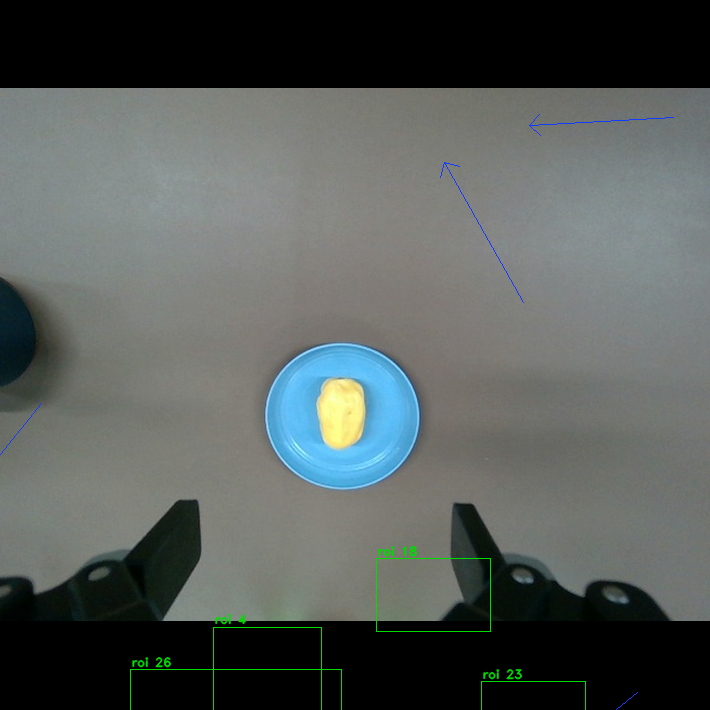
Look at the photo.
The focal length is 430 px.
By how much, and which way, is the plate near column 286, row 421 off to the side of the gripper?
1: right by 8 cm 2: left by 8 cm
2
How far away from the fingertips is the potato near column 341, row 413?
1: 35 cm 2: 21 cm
1
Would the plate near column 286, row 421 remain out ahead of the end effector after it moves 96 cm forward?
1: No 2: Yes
1
